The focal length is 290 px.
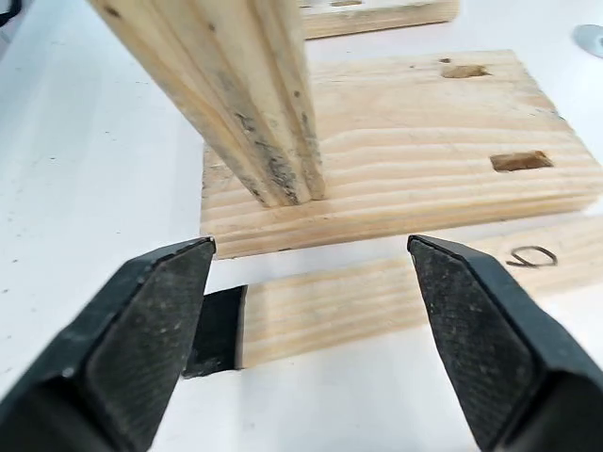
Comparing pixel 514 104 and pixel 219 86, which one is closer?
pixel 219 86

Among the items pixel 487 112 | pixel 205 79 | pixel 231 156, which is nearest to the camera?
pixel 205 79

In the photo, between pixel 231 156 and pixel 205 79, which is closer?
pixel 205 79

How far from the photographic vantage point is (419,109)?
178 mm

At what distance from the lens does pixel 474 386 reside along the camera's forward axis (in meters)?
0.065

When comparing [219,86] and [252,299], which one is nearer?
[219,86]

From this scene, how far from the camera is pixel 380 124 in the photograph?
0.172 meters

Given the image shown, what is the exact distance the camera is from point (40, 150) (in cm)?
20.0

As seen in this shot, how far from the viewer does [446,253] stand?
78 millimetres

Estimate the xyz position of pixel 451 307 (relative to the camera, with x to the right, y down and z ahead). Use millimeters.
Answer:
(38, 18, 74)

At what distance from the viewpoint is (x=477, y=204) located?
14.6 cm

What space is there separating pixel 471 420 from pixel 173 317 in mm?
76

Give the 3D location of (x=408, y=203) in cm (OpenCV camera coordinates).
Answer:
(5.2, -1.7, 14.5)

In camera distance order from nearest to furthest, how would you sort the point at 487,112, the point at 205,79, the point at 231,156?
the point at 205,79 < the point at 231,156 < the point at 487,112

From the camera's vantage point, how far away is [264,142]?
0.340 feet

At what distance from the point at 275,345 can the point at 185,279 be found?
2.44 inches

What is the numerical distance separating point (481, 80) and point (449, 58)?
0.095ft

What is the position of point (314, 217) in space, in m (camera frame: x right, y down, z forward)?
(0.004, -0.010, 0.143)

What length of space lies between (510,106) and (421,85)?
0.055 meters

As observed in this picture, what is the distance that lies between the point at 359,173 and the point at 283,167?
0.177 ft

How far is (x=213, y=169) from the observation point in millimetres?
162

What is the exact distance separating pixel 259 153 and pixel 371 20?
0.235 m

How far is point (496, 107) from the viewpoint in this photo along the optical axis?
177mm
